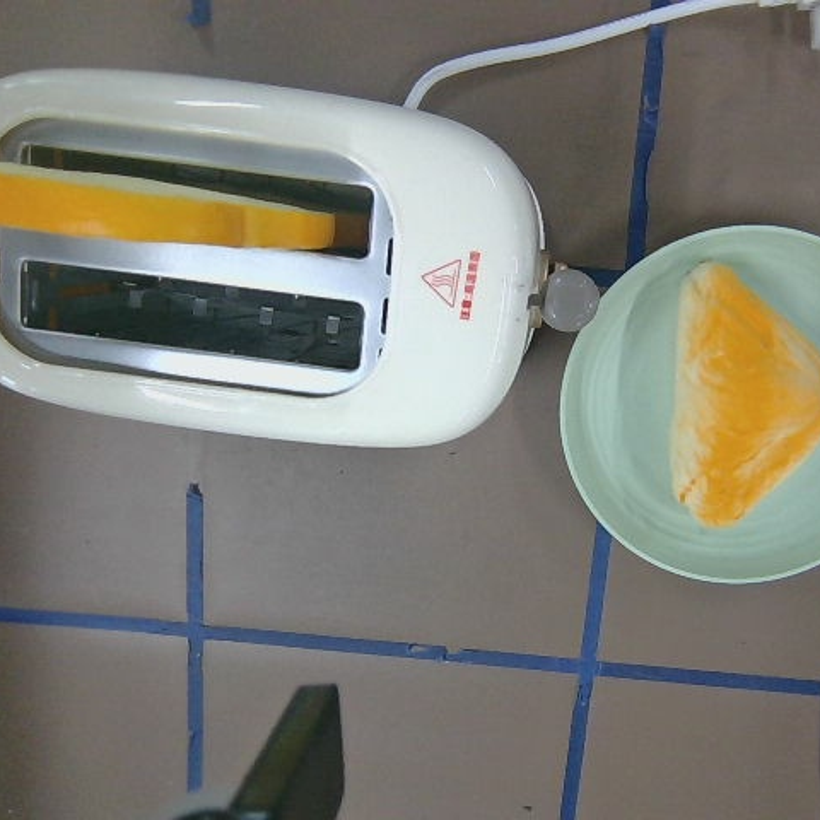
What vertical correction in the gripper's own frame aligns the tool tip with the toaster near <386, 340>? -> 2.7 in up
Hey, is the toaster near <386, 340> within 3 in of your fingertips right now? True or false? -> False
